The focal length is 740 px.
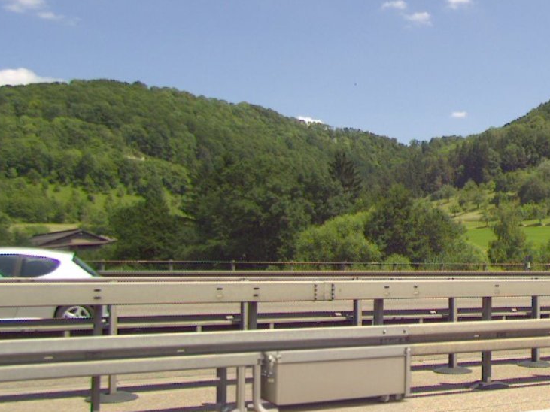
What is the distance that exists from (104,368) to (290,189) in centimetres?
7430

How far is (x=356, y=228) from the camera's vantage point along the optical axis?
65482mm

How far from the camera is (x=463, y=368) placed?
8.76 meters

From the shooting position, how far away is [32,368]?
6201 millimetres

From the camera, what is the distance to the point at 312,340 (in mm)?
6993

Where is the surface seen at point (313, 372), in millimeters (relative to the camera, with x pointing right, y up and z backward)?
(461, -1919, -8939)

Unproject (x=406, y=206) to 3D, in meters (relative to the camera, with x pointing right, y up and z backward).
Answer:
(12.03, 0.05, -67.38)

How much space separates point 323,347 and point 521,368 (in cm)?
309

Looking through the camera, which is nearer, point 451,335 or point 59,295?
point 59,295

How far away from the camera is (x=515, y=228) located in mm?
60391

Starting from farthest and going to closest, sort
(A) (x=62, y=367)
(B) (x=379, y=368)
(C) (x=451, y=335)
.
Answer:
(B) (x=379, y=368) → (C) (x=451, y=335) → (A) (x=62, y=367)

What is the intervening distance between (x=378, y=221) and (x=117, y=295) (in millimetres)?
60437

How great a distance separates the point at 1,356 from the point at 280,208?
7108 cm

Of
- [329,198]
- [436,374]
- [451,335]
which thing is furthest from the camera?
[329,198]

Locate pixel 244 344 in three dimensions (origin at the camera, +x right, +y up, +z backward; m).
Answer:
(-0.26, -1.18, -6.74)

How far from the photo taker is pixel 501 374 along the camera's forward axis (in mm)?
8362

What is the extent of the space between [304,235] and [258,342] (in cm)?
6055

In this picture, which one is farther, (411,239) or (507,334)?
(411,239)

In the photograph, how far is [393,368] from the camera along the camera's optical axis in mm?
8916

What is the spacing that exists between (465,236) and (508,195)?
302 inches

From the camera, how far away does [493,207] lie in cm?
7368

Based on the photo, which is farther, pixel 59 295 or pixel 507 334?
pixel 507 334

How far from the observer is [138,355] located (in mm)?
6470
